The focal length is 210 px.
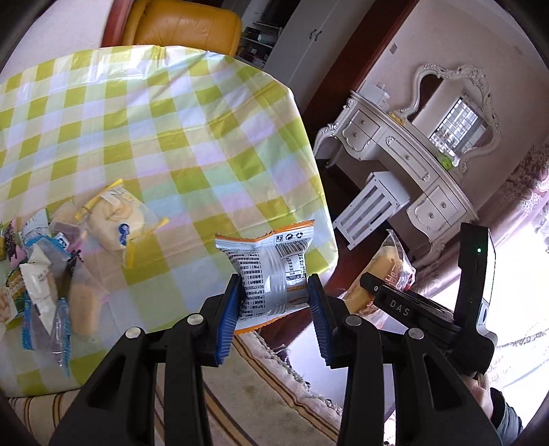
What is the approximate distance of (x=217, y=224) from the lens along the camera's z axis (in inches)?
11.67

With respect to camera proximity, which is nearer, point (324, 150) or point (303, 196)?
point (303, 196)

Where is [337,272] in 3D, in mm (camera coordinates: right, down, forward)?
(373, 265, 1211)

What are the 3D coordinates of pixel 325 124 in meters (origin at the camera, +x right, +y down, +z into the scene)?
(0.389, -0.807, 1.477)

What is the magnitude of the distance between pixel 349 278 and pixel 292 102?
1110 mm

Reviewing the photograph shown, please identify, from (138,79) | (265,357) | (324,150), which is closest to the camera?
(265,357)

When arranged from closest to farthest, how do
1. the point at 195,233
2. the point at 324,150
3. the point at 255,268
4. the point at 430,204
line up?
the point at 255,268 → the point at 195,233 → the point at 430,204 → the point at 324,150

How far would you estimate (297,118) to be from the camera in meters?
0.357

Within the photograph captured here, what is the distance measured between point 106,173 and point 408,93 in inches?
75.75

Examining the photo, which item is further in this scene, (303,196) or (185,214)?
(303,196)

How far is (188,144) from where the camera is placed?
0.361 metres

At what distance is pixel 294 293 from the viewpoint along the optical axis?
0.115 meters

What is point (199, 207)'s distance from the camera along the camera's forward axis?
0.301 metres

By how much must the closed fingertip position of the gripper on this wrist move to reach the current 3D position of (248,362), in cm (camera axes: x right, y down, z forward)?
(-2.8, 10.7, 5.9)

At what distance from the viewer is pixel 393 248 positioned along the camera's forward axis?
0.747ft

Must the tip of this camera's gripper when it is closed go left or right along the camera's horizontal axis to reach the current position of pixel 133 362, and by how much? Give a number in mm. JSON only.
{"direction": "left", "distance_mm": 46}

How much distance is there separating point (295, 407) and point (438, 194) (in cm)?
132.9

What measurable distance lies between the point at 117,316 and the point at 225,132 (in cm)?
37.4

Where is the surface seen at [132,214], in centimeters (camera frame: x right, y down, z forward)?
(-16.0, -1.5, 19.7)

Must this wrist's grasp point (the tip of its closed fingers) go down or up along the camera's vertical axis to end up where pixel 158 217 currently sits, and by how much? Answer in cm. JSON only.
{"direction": "up", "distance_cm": 4.8}

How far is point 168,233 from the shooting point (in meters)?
0.254

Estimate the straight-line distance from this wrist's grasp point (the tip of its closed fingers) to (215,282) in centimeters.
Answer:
14.0

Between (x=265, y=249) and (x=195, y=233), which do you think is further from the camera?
(x=195, y=233)

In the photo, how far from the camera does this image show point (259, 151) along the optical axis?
1.254 feet

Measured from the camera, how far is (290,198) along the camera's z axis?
14.91 inches

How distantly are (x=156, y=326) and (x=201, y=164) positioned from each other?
27.9 cm

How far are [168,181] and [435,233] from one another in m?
1.406
